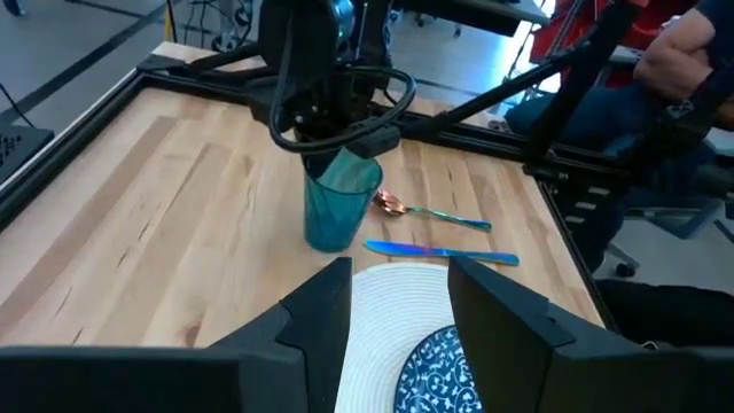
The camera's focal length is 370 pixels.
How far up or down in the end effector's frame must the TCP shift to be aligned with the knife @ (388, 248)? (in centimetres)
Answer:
down by 16.2
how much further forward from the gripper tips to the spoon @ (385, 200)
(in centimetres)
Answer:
42.7
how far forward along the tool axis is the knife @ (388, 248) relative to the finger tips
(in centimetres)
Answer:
35.4
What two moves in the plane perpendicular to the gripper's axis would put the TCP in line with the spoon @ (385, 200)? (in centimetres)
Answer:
right by 1.2, down by 11.9
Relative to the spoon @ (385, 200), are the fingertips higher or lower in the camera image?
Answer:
lower
